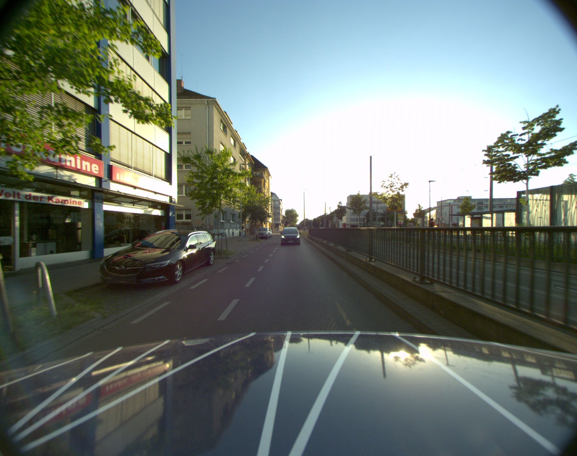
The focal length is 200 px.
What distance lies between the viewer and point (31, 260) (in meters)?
7.21

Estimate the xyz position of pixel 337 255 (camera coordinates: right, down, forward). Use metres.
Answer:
(2.30, 1.21, 9.73)

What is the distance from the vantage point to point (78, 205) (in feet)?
26.5

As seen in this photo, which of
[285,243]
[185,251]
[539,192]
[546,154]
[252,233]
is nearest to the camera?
[185,251]

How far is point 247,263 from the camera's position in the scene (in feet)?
33.2

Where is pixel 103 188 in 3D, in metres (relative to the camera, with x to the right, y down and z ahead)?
(-8.11, -1.80, 8.84)

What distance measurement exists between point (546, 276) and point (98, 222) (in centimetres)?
1627

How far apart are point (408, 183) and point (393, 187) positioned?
149 centimetres

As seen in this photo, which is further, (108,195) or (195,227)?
(195,227)

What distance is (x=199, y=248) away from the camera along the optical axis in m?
7.65

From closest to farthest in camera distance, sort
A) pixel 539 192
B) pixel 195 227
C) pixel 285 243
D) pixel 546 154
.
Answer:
1. pixel 546 154
2. pixel 539 192
3. pixel 285 243
4. pixel 195 227

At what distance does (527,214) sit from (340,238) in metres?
7.13

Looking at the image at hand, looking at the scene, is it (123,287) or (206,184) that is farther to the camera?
(206,184)

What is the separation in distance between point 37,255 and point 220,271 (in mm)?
6486

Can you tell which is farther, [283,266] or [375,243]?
[283,266]

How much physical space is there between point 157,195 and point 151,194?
60 cm

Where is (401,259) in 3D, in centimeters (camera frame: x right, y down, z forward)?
(239, 63, 434)

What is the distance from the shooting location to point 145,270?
16.7 ft

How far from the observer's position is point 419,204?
123 ft

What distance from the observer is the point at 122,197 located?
428 inches

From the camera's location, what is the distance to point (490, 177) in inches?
335

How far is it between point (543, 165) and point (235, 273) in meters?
12.1

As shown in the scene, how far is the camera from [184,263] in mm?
6316
